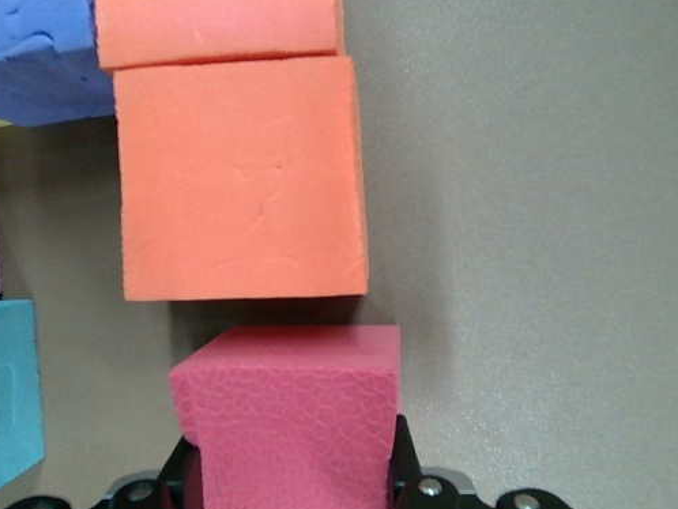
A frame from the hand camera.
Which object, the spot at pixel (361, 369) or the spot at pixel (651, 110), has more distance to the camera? the spot at pixel (651, 110)
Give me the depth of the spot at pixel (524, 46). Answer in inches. 7.2 inches
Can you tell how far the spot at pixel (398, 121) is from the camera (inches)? 7.3 inches
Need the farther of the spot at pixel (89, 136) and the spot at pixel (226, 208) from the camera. the spot at pixel (89, 136)
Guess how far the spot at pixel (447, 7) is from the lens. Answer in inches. 7.2 inches
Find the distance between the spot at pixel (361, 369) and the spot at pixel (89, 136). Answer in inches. 5.5 inches
